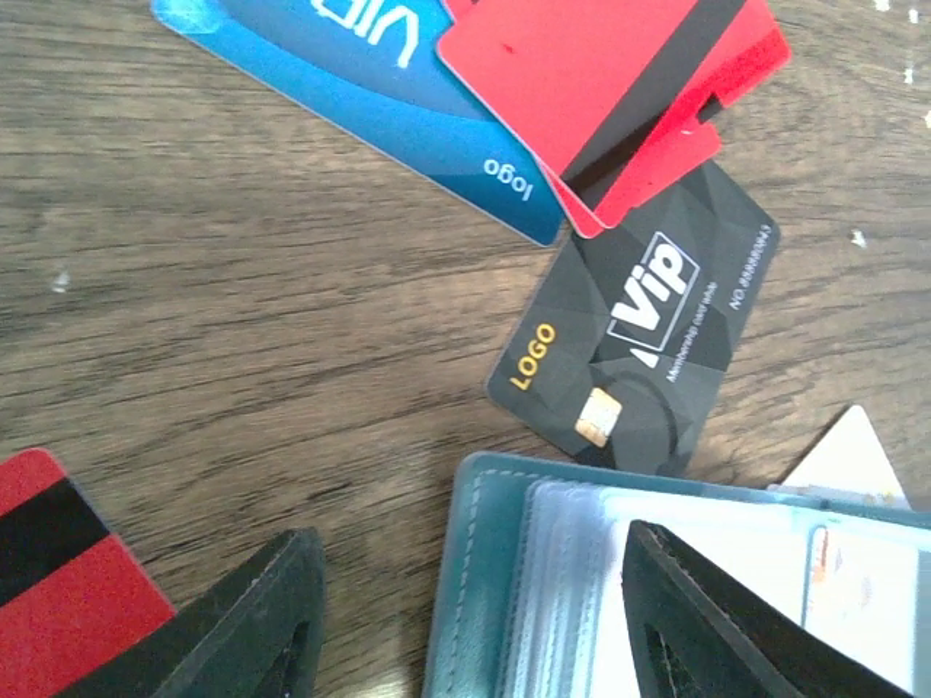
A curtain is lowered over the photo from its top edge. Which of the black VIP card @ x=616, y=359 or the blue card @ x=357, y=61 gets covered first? the blue card
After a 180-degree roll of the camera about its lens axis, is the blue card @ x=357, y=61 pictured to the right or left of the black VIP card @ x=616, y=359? right
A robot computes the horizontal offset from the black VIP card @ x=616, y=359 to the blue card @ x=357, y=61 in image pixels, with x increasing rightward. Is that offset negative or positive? negative
